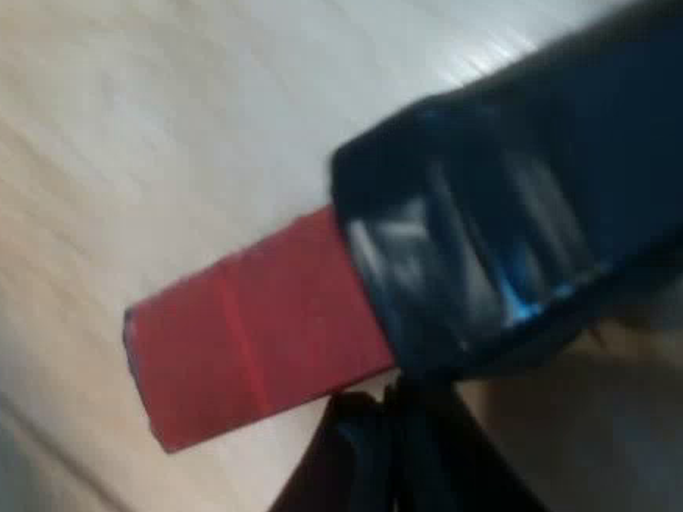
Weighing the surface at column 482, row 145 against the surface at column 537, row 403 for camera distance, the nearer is the surface at column 482, row 145.
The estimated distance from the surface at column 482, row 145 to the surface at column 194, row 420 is 52 millimeters.
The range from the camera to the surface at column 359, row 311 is 100 millimeters.
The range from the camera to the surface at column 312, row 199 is 133 millimeters.
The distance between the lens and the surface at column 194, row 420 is 119 millimeters.
